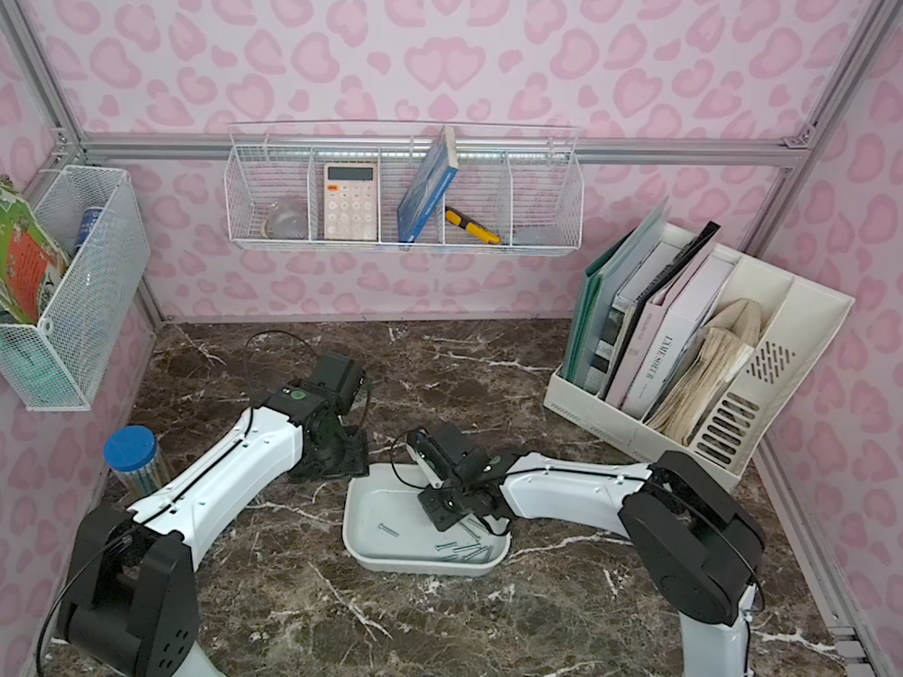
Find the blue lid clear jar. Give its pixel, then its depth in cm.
(130, 450), 79.4 cm
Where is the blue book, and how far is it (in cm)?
(441, 164), 88.3 cm
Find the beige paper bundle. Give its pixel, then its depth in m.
(726, 346), 0.882 m
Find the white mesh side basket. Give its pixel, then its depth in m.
(59, 360), 0.743 m
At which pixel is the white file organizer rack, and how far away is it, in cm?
(750, 370), 105.4 cm
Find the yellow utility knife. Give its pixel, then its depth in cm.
(453, 217), 100.5 cm
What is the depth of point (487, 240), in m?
0.980
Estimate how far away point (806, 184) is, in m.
1.001
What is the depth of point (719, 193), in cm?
106.1
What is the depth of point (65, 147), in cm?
92.5
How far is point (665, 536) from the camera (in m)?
0.504
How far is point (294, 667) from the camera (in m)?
0.811
